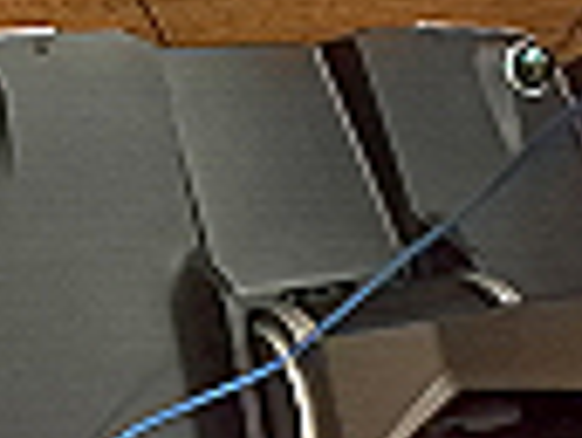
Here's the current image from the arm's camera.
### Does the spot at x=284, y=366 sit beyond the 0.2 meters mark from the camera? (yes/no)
yes

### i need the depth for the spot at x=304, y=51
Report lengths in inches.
23 inches

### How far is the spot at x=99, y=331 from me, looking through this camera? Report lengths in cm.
39 centimeters

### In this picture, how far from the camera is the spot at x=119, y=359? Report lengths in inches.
15 inches

